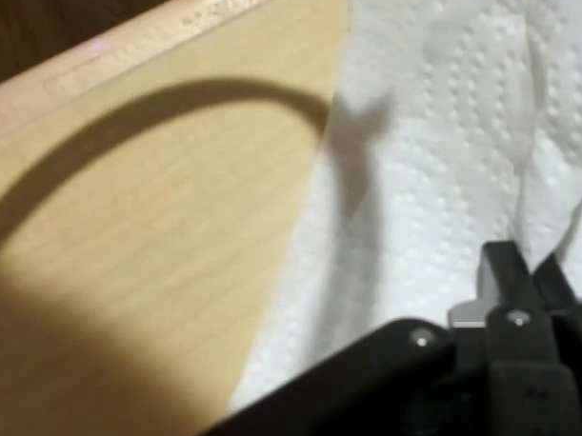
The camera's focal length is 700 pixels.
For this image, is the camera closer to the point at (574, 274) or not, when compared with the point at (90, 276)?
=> yes
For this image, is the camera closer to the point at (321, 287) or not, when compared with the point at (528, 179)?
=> no
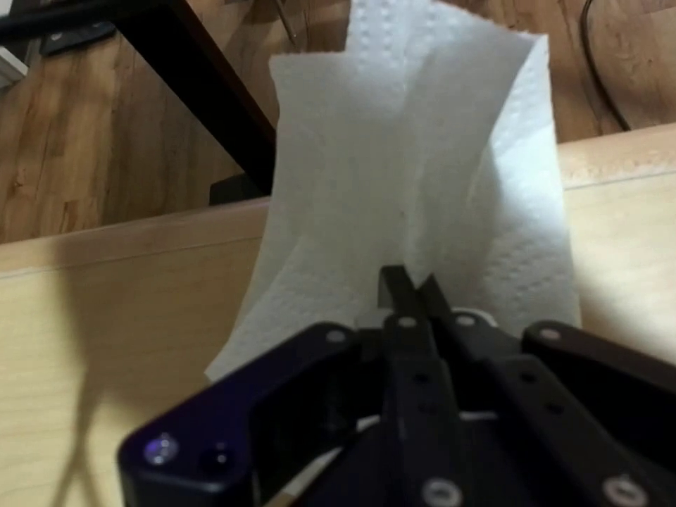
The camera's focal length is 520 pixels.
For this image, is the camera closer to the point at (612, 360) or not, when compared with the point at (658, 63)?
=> yes
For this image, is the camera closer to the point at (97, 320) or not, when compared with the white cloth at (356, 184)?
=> no
